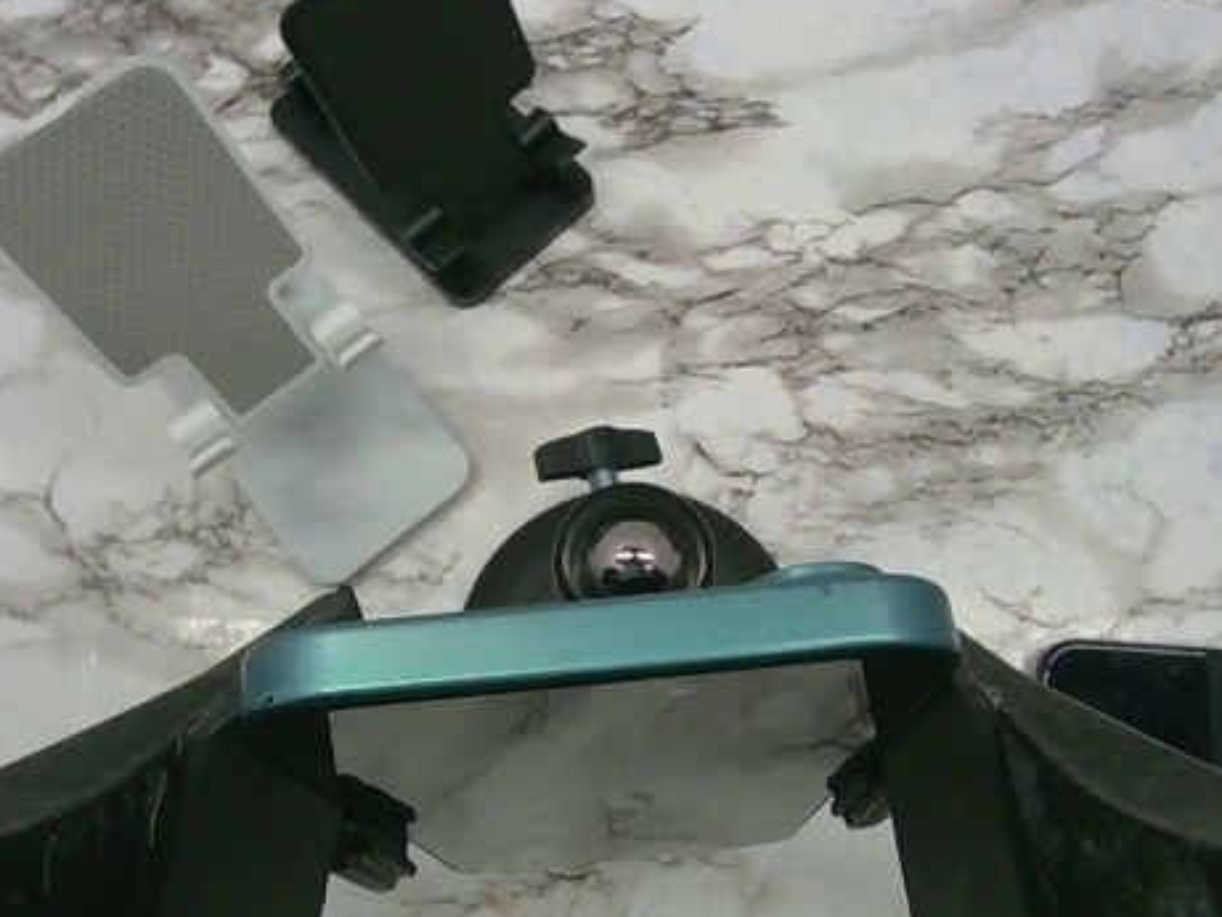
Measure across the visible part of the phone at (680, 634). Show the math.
Physical size ≈ 6.9 cm
Edges: (244, 667), (950, 615)
Size in the image = √((950 - 244)² + (667 - 615)²) = 708 px
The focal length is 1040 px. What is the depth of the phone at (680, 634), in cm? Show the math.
Distance = focal length · physical size / size in the image = 1040 · 6.9 / 708 = 10.1 cm
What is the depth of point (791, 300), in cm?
37.7
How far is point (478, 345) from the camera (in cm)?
37.2
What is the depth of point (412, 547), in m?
0.352
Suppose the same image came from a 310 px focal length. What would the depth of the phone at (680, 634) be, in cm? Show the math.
Distance = focal length · physical size / size in the image = 310 · 6.9 / 708 = 3.0 cm
